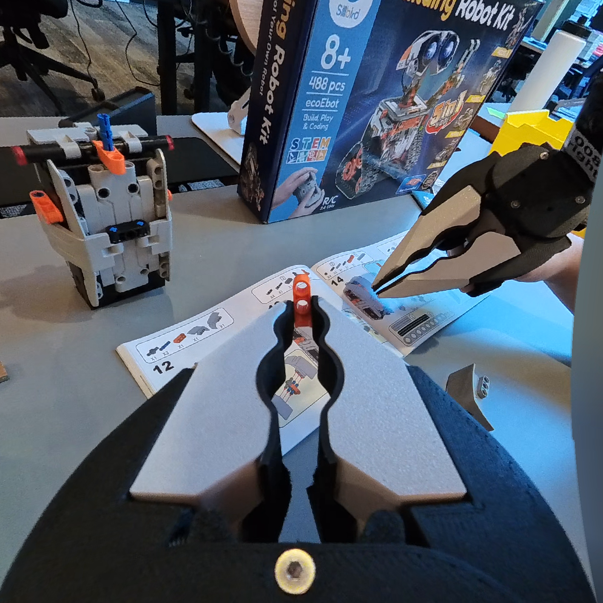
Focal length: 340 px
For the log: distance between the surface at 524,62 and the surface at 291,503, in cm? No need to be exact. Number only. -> 518
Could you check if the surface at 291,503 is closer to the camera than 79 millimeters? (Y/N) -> N
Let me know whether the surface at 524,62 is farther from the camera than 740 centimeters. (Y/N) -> N
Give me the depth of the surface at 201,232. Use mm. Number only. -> 340
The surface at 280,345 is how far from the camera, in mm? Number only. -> 106
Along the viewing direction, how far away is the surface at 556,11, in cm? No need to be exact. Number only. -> 523
